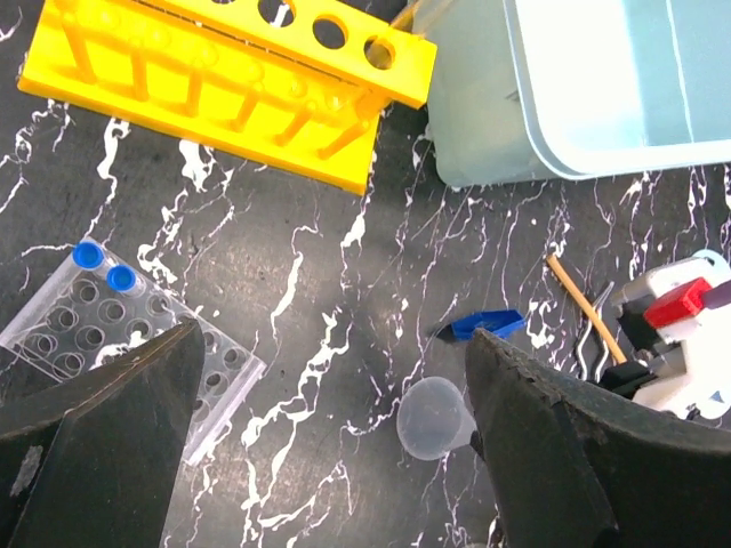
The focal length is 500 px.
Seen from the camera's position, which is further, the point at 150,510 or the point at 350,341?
the point at 350,341

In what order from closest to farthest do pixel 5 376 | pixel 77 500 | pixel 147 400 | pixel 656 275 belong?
pixel 77 500 → pixel 147 400 → pixel 656 275 → pixel 5 376

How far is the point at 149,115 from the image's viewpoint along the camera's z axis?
1.020 ft

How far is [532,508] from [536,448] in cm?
1.3

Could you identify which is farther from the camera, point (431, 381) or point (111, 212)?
point (431, 381)

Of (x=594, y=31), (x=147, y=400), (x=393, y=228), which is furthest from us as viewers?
(x=594, y=31)

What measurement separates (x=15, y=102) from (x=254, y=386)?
9.33 inches

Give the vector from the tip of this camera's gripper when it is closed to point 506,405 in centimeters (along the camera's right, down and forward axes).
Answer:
(4.3, 1.1, -3.3)

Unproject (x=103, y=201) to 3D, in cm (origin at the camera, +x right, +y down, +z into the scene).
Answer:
(-17.0, -4.7, 31.0)

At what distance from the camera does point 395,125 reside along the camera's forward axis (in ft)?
1.297

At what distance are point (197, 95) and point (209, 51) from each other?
0.057m

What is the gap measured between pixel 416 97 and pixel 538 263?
211mm

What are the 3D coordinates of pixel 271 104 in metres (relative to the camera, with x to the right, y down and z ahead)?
(-0.066, -0.118, 0.342)

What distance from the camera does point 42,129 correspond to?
0.979ft

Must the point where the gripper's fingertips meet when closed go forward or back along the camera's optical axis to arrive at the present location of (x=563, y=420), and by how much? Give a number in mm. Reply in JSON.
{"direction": "back", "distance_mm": 62}

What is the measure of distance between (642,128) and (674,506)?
20.18 inches

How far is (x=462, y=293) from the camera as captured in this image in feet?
1.342

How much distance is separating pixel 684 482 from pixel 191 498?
12.88 inches

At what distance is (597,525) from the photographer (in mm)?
76

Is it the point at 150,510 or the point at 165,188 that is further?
the point at 165,188

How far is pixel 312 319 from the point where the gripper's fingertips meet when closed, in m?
0.212

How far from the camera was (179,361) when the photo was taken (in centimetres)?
12.6

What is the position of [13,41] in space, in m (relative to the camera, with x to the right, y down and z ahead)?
(-0.220, -0.146, 0.295)

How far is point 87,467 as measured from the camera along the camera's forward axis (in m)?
0.079

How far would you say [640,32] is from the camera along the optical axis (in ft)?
1.577

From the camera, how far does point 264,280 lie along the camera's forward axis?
34.7cm

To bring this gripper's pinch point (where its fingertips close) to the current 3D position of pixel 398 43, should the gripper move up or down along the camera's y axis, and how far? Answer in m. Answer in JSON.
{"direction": "up", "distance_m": 0.155}
